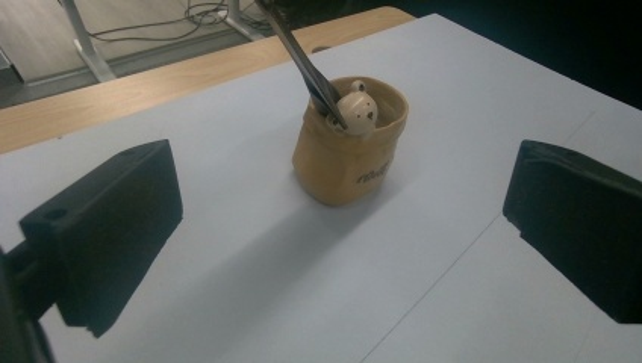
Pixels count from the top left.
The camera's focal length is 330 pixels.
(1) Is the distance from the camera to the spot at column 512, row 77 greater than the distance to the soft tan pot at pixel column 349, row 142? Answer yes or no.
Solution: yes
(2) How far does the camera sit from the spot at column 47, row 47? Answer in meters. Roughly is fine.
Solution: around 1.45 m
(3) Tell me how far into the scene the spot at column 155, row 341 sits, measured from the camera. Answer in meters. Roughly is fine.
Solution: around 0.19 m
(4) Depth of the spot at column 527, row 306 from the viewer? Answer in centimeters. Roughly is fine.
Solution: around 24 cm
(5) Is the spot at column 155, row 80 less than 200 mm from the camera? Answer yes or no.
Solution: no
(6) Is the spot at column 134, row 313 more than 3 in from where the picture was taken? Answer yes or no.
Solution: yes
